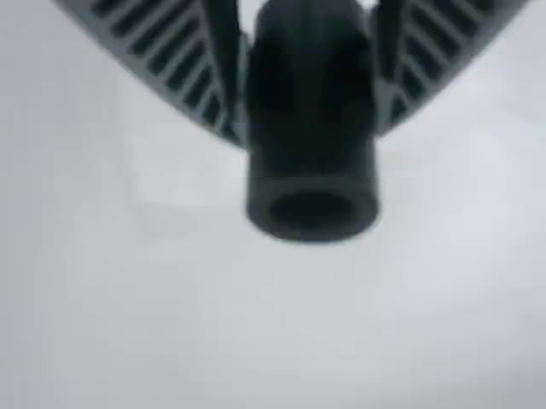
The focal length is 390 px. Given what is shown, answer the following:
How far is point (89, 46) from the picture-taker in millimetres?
217

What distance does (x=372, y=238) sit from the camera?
0.217 m

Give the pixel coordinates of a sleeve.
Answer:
(313, 198)
